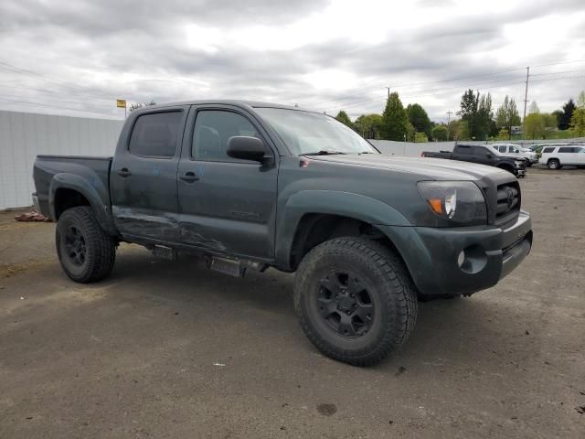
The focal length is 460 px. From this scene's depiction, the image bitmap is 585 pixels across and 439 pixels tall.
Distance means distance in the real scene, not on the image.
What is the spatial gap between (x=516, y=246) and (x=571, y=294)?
1.77 m

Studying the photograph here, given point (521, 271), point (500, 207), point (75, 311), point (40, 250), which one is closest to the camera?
point (500, 207)

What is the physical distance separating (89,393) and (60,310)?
1733 millimetres

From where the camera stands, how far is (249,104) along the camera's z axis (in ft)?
13.0

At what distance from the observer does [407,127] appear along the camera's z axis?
200 ft

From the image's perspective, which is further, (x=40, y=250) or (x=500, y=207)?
(x=40, y=250)

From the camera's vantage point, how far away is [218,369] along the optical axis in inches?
124

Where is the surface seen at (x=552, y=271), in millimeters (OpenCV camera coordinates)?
(3102, 616, 5516)

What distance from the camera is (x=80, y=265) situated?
5.09m

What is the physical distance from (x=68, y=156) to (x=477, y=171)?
4.25m

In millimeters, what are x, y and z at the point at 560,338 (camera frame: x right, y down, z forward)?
(2093, 931, 3607)

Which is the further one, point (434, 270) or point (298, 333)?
point (298, 333)

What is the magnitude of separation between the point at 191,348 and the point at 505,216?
251 cm

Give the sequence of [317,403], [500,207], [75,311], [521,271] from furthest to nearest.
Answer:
[521,271] → [75,311] → [500,207] → [317,403]

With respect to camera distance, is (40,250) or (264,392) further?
(40,250)

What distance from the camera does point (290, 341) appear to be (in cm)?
361

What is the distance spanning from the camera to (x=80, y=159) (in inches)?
198

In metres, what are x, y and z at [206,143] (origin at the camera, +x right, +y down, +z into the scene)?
(-0.77, -0.68, 4.11)

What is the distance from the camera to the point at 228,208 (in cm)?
377

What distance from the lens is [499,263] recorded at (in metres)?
2.94

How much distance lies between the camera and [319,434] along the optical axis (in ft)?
7.95

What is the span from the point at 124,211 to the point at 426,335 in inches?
120

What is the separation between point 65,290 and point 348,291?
327 centimetres
